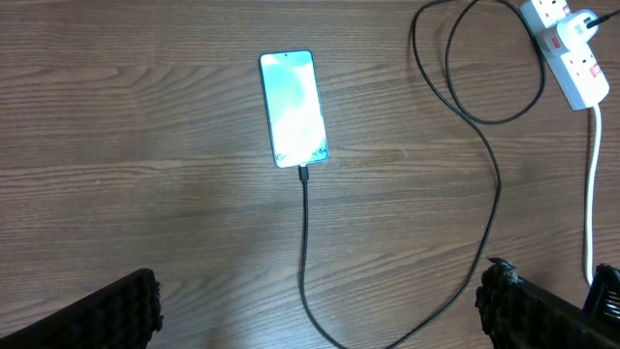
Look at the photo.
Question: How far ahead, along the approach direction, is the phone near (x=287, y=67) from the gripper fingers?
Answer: about 38.8 cm

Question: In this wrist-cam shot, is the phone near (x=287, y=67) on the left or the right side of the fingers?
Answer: left

